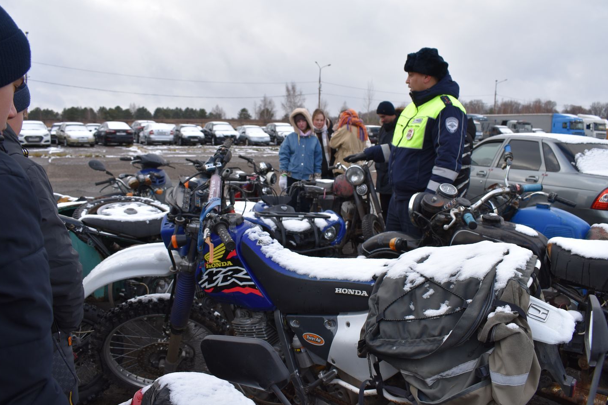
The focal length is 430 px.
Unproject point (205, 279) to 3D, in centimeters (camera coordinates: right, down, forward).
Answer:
(-55, 43, 245)

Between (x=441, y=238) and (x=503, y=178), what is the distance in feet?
12.7

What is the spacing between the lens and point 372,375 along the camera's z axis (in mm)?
1905

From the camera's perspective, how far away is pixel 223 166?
2776 millimetres

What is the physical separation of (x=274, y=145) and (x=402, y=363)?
85.4ft

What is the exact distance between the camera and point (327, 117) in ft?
23.5

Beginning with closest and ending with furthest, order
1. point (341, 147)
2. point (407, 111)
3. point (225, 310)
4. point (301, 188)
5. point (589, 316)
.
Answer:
1. point (589, 316)
2. point (225, 310)
3. point (407, 111)
4. point (301, 188)
5. point (341, 147)

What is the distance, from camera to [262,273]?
2.20 meters

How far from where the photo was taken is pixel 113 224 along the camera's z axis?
3504 millimetres

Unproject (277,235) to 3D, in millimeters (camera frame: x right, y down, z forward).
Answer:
(-200, 249, 3303)

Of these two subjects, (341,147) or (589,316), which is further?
(341,147)

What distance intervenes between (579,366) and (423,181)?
1.76 metres

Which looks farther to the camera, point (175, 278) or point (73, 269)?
point (175, 278)

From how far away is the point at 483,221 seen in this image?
276cm

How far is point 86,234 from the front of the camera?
3508 mm

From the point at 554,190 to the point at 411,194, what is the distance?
2789mm

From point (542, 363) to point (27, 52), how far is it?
1900 millimetres

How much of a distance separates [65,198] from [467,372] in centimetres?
435

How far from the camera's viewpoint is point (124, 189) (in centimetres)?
542

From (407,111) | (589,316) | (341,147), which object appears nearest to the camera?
(589,316)

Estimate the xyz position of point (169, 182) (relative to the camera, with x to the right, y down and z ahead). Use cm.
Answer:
(-179, -27, 584)

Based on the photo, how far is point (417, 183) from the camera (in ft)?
11.8

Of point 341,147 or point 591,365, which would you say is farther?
point 341,147
